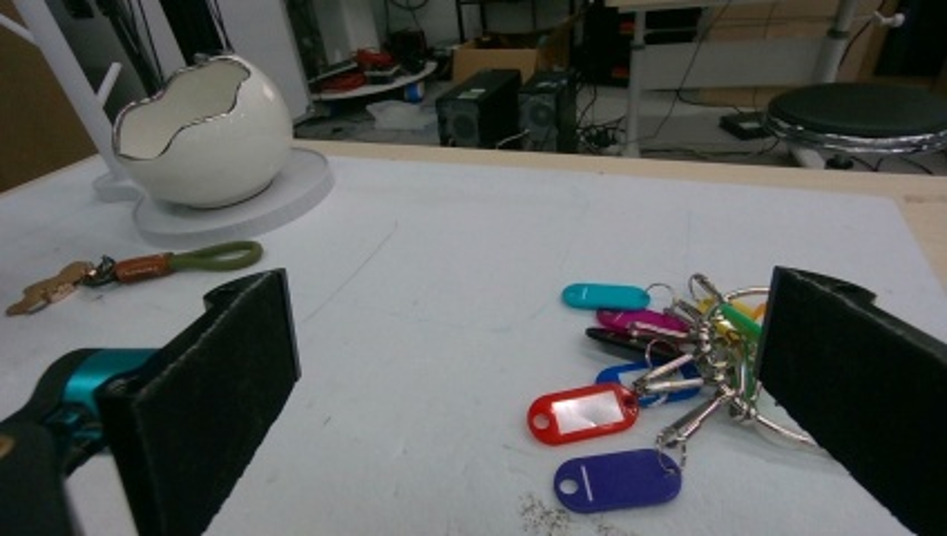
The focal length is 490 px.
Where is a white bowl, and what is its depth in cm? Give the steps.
Pixel: (202, 139)
Edge pixels: (142, 185), (277, 90)
Apparent size = √((277 - 142)² + (185 - 90)²) = 165 px
True size ≈ 12.4 cm
Distance from the camera = focal length · true size / apparent size = 490 · 12.4 / 165 = 36.8 cm
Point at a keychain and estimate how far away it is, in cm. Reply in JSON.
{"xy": [231, 255], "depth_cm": 35.7}
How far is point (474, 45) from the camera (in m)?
2.470
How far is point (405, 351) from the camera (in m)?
0.256
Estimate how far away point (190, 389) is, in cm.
5.9
